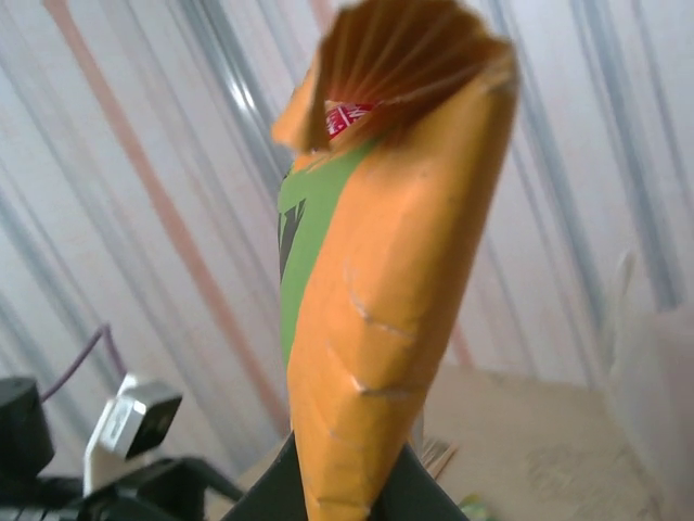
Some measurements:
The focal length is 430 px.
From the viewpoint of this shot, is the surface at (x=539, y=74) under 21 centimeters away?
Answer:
no
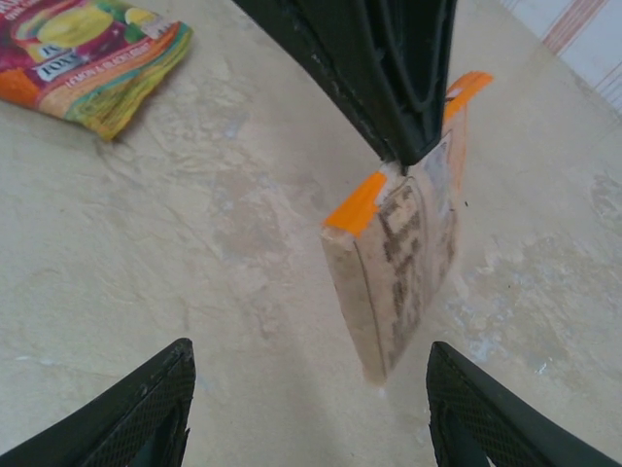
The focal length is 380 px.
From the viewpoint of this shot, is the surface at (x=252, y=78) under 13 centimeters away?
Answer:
no
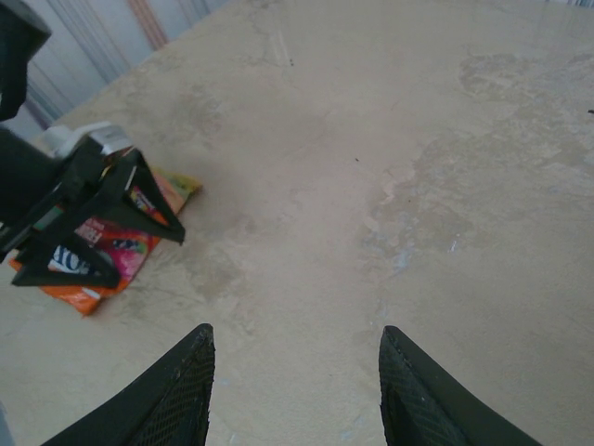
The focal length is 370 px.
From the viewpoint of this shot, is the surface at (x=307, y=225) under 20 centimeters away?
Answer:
no
